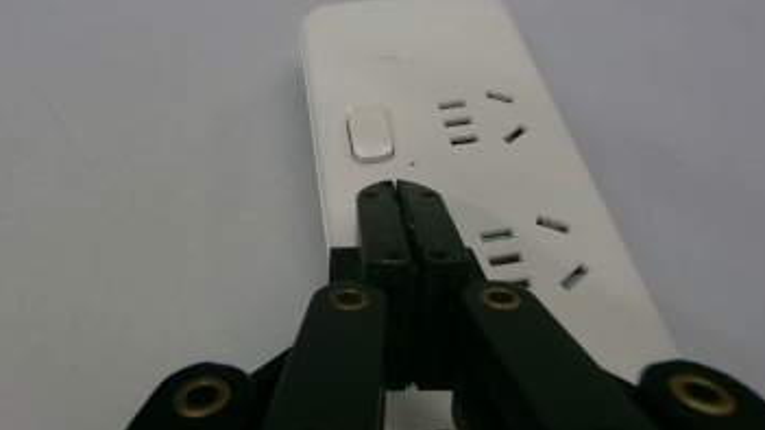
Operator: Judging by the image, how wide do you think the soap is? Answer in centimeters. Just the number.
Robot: no soap in this image
